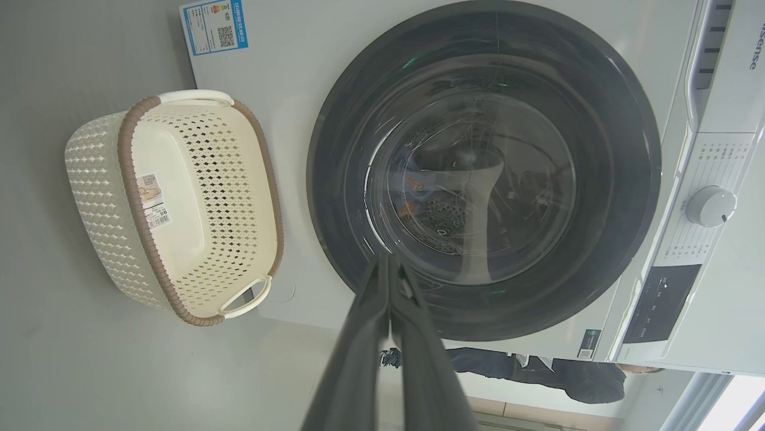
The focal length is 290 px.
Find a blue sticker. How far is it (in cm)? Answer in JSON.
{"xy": [216, 30], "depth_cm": 38.1}
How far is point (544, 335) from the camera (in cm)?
44.5
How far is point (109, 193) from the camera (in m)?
0.267
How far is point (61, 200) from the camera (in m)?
0.295
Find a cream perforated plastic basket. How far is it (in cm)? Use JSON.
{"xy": [168, 163], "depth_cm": 41.6}
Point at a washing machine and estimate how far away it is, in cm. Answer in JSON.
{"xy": [511, 139], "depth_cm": 38.3}
